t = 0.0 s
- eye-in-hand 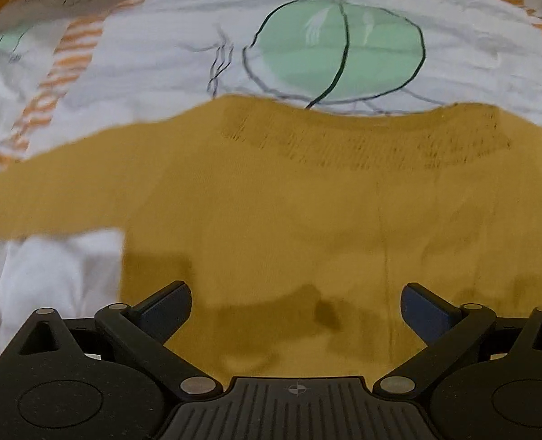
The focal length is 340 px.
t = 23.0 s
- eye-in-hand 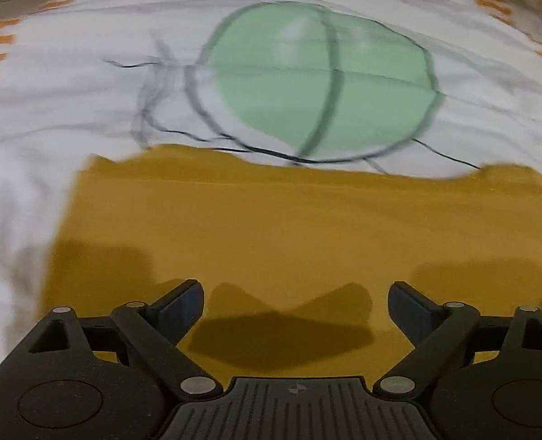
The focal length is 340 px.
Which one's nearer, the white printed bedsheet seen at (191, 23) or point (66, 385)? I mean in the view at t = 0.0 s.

point (66, 385)

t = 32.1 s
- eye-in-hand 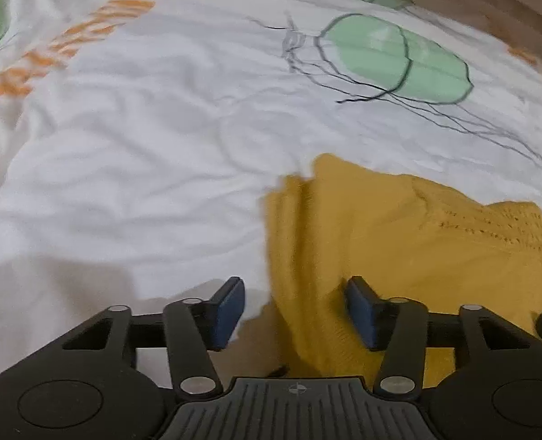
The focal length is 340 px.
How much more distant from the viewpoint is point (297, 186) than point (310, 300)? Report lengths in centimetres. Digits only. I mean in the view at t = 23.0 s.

3.9

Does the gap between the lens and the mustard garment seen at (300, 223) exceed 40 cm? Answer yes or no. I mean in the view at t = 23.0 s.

no

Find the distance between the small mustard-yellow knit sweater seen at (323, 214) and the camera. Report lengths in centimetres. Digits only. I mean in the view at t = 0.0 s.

25.2

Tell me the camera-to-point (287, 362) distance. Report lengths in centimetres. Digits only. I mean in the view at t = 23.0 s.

14.8

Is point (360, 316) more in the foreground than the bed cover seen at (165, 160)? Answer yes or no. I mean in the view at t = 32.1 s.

yes

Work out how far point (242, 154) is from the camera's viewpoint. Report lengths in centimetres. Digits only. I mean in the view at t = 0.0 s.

29.1

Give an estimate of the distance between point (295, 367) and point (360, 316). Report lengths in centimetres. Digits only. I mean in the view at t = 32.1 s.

4.1

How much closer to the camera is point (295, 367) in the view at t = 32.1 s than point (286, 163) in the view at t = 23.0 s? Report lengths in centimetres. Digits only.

8.6

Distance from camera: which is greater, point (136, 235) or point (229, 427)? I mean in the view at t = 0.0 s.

point (136, 235)

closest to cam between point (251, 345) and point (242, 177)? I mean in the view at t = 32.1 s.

point (251, 345)

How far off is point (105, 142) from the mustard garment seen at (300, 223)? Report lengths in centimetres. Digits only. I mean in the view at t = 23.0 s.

15.5

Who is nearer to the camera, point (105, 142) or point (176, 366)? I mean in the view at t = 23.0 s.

point (176, 366)

